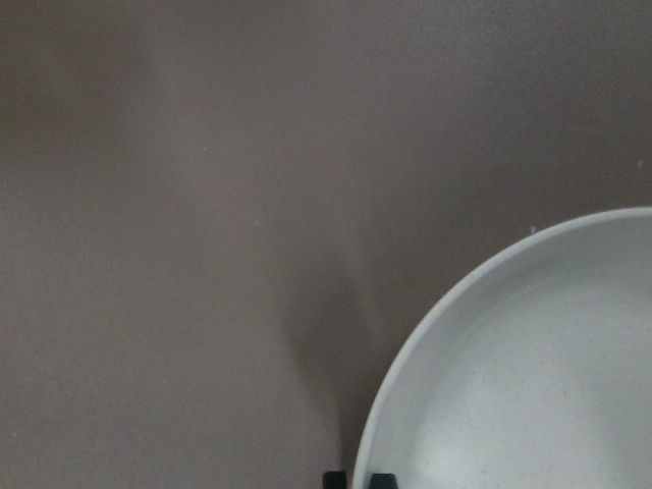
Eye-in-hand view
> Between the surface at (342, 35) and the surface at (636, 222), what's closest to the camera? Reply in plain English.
Depth-wise, of the surface at (342, 35) and the surface at (636, 222), the nearer is the surface at (636, 222).
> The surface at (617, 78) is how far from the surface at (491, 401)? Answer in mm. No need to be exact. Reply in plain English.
The surface at (491, 401) and the surface at (617, 78) sit about 124 mm from each other.
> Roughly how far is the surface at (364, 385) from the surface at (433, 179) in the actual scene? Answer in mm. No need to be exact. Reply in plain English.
The direct distance between the surface at (364, 385) and the surface at (433, 179) works out to 74 mm.
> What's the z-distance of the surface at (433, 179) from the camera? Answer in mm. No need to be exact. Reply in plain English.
The depth at the surface at (433, 179) is 164 mm.
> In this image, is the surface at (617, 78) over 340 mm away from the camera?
No.
